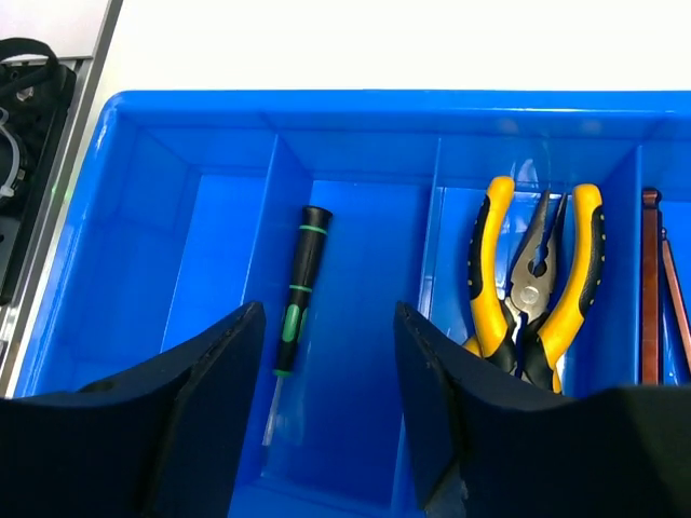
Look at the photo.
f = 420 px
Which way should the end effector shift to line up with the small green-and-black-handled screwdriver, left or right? The small green-and-black-handled screwdriver? left.
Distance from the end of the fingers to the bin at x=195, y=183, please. The fingertips are 17.4 cm from the bin.
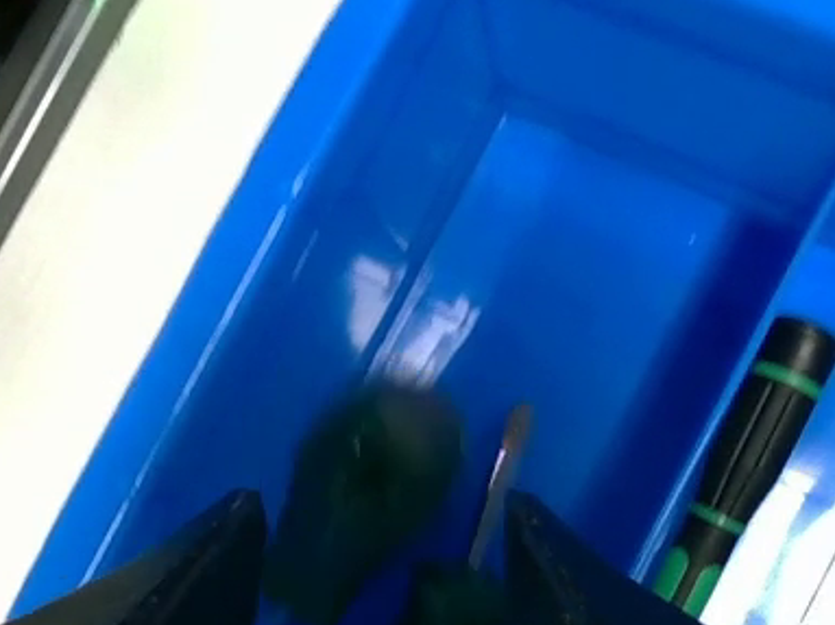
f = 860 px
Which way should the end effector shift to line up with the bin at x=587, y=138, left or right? The bin? right.
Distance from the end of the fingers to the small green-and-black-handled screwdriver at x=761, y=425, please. The fingertips are 8.9 cm from the small green-and-black-handled screwdriver at x=761, y=425.
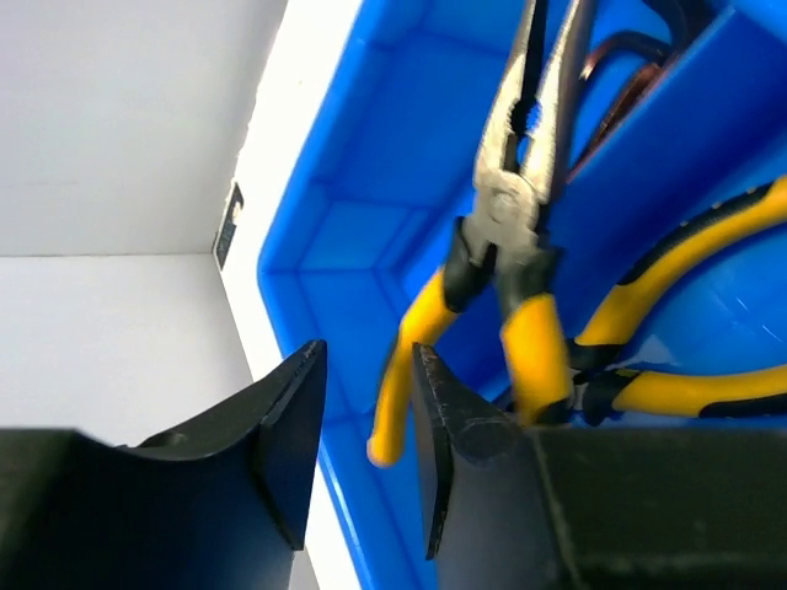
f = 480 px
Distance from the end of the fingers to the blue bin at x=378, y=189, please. The fingertips are 9.1 cm from the blue bin.
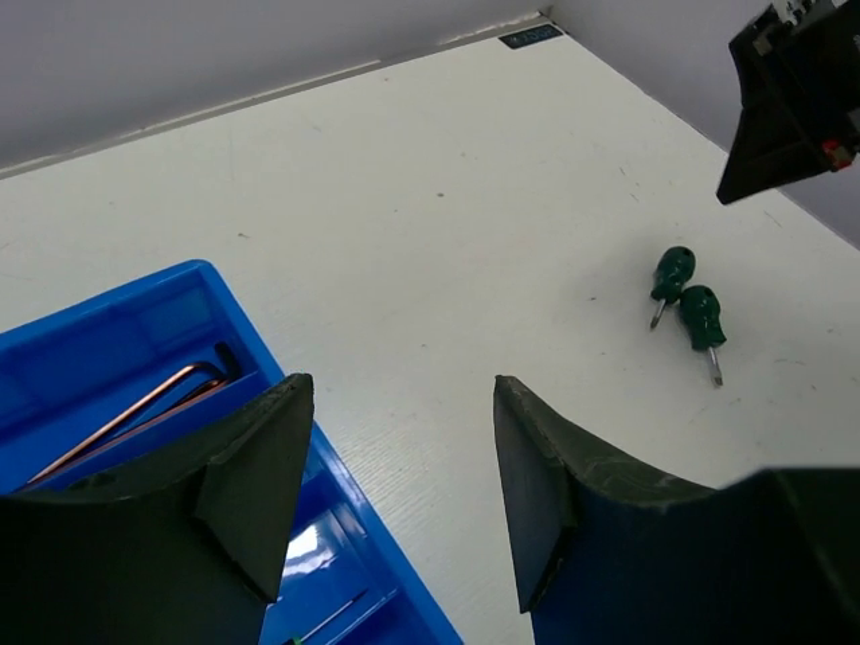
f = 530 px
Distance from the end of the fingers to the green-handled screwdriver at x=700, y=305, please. The fingertips are 43.3 cm from the green-handled screwdriver at x=700, y=305.
